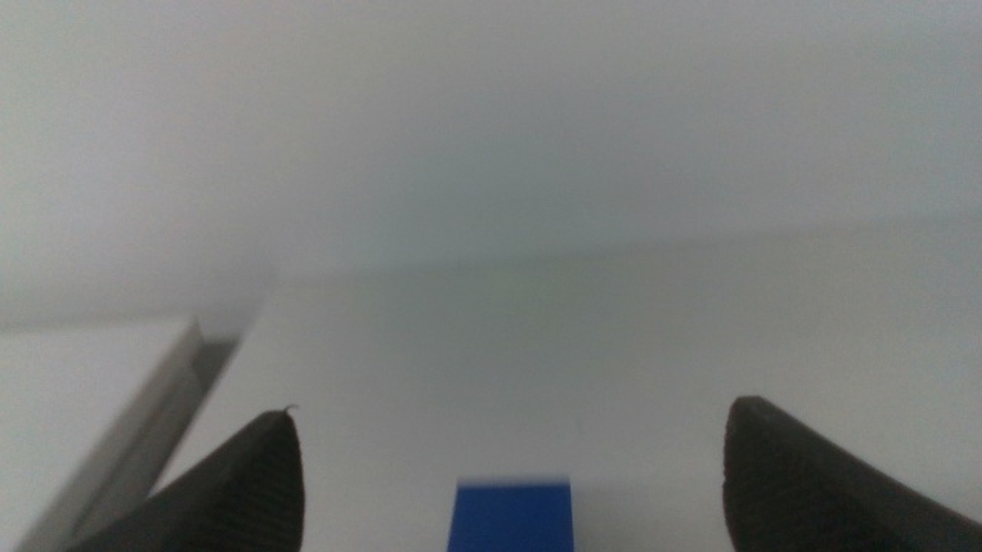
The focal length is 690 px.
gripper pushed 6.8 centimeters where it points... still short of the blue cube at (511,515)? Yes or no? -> yes
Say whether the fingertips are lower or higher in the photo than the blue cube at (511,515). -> higher
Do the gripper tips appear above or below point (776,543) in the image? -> above
